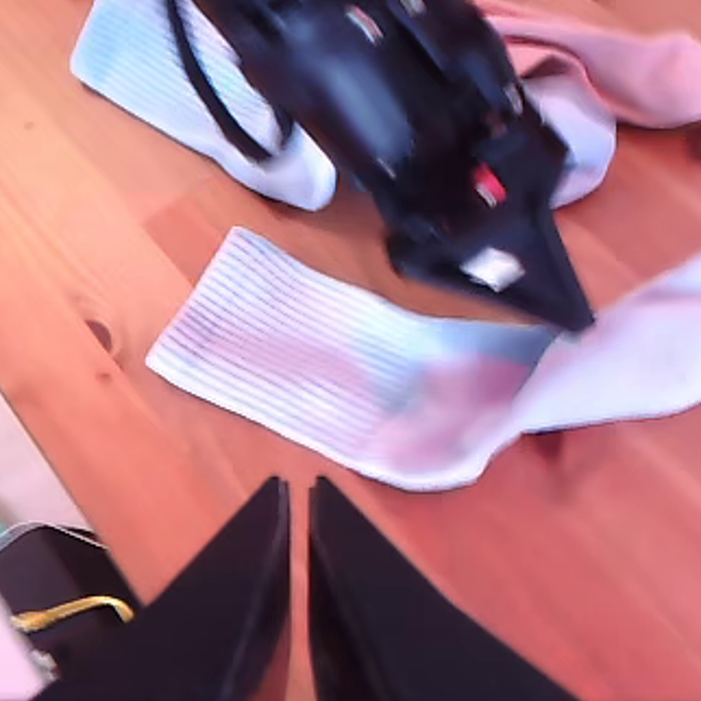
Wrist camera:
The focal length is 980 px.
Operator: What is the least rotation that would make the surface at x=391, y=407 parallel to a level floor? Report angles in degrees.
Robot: 4
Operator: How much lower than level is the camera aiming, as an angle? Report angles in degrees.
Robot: 64
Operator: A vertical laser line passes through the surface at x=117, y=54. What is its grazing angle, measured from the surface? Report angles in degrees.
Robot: 43
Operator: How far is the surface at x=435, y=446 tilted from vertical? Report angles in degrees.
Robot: 64
